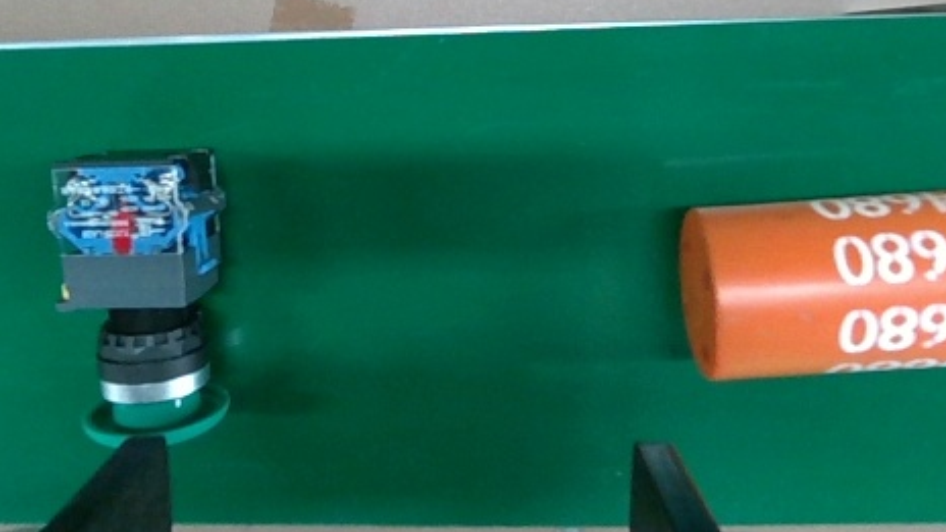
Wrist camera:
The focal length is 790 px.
Which side of the gripper, from the camera's view, would an incorrect description put the orange cylinder seen at (940, 276) on, right or left?
Left.
Which vertical rule-of-thirds line is the orange cylinder seen at (940, 276) farther from: left or right?
Left.
